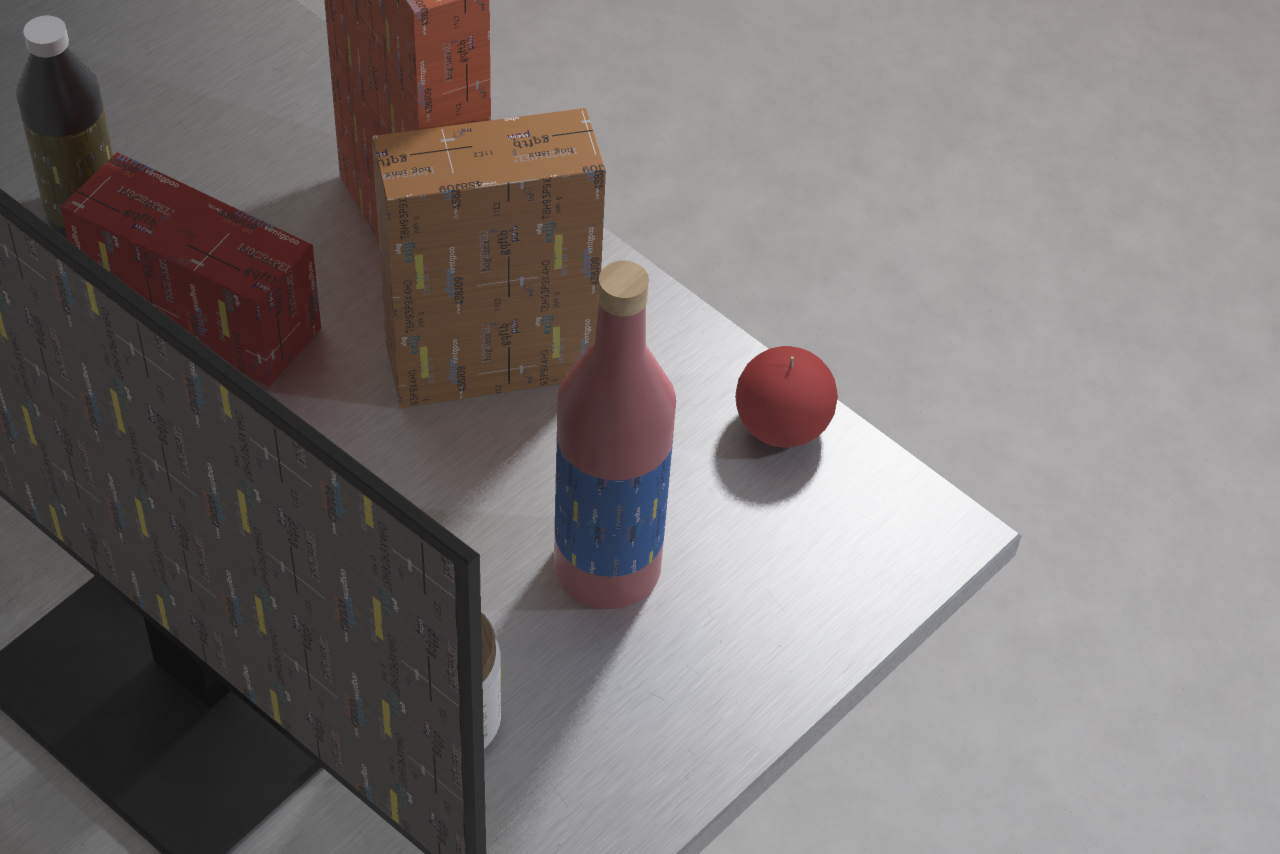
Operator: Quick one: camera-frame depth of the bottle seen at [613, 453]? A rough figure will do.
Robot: It's about 1.4 m away.
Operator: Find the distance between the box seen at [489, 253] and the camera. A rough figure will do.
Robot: Its depth is about 1.5 m.
